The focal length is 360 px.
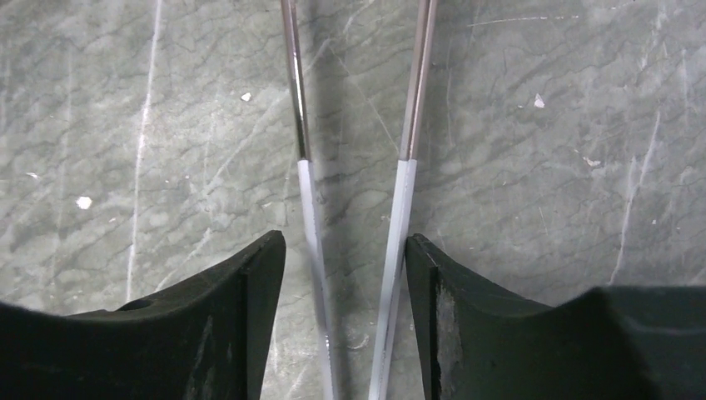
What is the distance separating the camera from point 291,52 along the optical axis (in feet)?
0.551

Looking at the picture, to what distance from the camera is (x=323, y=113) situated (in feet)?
0.551

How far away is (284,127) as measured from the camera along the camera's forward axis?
0.557 ft

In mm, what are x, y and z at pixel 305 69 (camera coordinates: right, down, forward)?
(-25, -60, 168)

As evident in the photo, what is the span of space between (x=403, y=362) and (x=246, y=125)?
0.440ft

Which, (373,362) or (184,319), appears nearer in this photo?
(184,319)

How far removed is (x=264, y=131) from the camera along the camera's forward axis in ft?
0.559

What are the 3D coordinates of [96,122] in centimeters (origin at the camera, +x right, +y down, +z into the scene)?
(-13.0, -3.7, 17.6)

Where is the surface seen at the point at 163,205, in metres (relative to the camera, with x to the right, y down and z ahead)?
(-0.096, 0.003, 0.176)

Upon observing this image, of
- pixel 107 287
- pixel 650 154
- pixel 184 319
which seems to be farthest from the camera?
pixel 107 287

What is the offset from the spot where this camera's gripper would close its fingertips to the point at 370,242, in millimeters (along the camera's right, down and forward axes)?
(11, 2, 19)

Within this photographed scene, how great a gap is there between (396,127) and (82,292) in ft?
0.580

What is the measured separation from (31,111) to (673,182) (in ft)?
1.002

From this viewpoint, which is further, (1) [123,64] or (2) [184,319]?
(1) [123,64]

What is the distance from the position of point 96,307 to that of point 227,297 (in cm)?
13.8

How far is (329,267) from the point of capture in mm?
171

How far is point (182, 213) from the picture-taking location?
175 millimetres

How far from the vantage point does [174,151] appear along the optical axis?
0.571 feet

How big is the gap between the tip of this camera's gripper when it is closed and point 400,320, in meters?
0.050

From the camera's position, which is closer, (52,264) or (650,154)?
(650,154)

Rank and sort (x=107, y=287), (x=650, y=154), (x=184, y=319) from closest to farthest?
(x=184, y=319)
(x=650, y=154)
(x=107, y=287)

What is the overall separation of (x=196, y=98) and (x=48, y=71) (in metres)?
0.078

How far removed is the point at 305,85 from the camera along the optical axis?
6.62 inches

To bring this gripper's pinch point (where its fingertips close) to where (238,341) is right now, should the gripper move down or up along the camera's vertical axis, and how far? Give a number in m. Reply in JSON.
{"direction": "down", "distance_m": 0.020}

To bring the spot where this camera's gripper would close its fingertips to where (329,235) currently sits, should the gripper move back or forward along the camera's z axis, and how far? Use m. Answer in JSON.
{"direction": "forward", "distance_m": 0.021}

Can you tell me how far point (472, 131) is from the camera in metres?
0.163

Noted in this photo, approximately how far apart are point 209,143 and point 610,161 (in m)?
0.185
